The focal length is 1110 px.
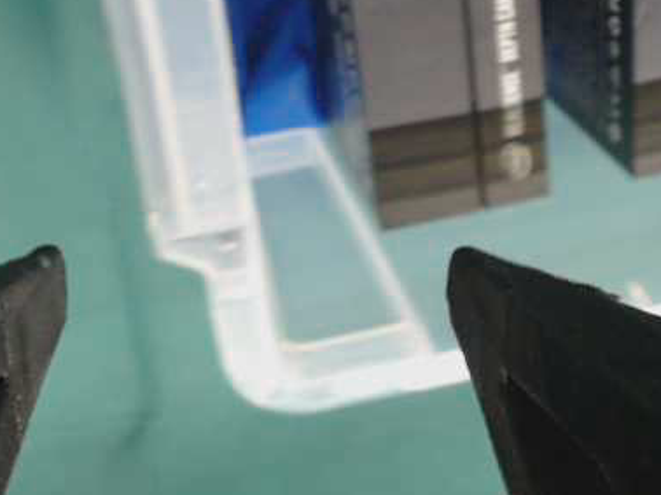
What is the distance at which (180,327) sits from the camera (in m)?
0.471

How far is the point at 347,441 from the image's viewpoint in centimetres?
51.8

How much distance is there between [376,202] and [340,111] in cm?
4.5

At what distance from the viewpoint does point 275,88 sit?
0.396 m

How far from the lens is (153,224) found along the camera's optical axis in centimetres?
27.8

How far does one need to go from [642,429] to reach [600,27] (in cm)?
25.8

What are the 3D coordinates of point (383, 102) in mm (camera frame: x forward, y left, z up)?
(315, -15, 41)

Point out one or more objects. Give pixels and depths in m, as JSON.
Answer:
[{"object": "case", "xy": [226, 223], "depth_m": 0.272}]

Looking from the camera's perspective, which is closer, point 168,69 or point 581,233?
point 168,69

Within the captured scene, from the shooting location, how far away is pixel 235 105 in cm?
25.7

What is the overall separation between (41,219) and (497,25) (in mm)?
208

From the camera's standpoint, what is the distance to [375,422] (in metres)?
0.516

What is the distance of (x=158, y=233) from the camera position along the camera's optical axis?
0.276 m

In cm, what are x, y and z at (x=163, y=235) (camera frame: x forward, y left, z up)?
(27.4, 4.1, 0.3)

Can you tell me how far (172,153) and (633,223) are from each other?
150 mm

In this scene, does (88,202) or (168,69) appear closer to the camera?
(168,69)

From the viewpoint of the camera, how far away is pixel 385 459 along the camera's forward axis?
1.729 ft

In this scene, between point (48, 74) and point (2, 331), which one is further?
point (48, 74)
